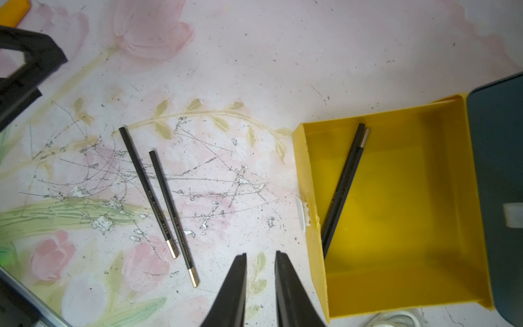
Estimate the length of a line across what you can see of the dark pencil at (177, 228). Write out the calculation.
Physical span ~ 17.7 cm
Opposite edges: (152, 151), (197, 286)
Span in pixels = sqrt((197 - 152)**2 + (286 - 151)**2) = 142 px
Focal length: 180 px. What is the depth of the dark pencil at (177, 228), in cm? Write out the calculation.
Distance from the camera = focal length * physical span / span in pixels = 180 * 17.7 / 142 = 22.4 cm
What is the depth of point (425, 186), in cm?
23.6
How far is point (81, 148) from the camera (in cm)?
24.8
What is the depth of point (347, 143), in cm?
24.2
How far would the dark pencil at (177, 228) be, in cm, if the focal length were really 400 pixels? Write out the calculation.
Distance from the camera = focal length * physical span / span in pixels = 400 * 17.7 / 142 = 49.9 cm
